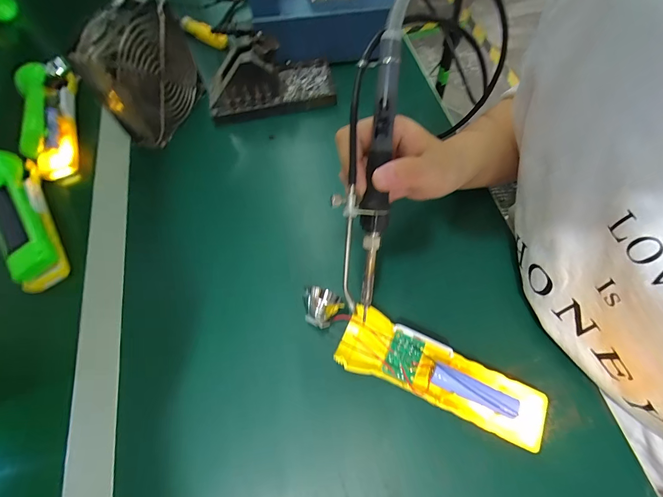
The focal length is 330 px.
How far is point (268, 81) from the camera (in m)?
0.374
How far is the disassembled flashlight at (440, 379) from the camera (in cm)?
26.7
